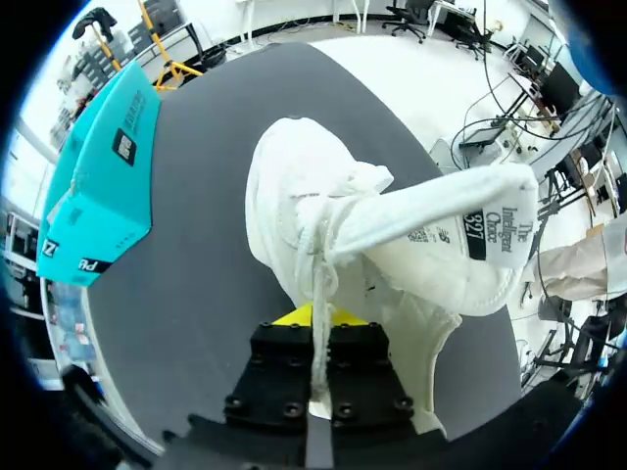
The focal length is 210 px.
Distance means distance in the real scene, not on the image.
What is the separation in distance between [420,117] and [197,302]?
1613 mm

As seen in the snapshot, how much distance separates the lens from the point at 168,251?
0.225 meters

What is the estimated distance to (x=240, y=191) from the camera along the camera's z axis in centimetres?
24.3

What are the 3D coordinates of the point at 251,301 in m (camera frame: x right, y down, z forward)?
(-0.072, 0.076, 0.206)

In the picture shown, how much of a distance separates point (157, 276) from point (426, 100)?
1.899m

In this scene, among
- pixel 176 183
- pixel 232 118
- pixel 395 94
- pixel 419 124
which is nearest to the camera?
pixel 176 183

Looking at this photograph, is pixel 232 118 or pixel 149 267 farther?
pixel 232 118

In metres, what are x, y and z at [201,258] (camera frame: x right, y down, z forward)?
(-0.142, 0.035, 0.221)

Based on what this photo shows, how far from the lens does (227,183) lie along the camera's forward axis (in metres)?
0.247

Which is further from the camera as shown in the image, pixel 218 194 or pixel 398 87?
pixel 398 87

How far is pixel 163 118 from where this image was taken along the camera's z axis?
1.012 feet

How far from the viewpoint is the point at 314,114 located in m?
0.274

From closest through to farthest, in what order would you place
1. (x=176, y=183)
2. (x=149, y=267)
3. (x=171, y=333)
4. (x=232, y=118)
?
(x=171, y=333) < (x=149, y=267) < (x=176, y=183) < (x=232, y=118)

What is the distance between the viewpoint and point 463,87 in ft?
4.472

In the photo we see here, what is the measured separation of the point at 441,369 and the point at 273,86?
19.70 inches

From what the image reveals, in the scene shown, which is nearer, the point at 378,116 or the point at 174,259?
the point at 174,259

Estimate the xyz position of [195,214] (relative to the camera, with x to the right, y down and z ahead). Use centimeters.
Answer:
(-16.1, -2.0, 23.7)

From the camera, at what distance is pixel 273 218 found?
5.06 inches

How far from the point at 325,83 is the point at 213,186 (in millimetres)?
258

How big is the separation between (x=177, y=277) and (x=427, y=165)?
1.189ft

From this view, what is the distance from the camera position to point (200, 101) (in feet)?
1.014

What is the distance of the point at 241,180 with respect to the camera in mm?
247

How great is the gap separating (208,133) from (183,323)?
287 mm
